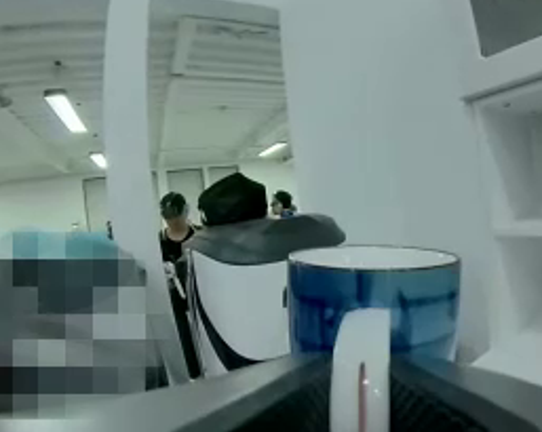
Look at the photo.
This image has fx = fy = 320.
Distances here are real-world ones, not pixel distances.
What's the spatial distance between the spot at pixel (89, 116) and the spot at pixel (530, 325)?
roughly 184.6 inches
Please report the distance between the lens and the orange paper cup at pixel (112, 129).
I can't find the orange paper cup in this picture.
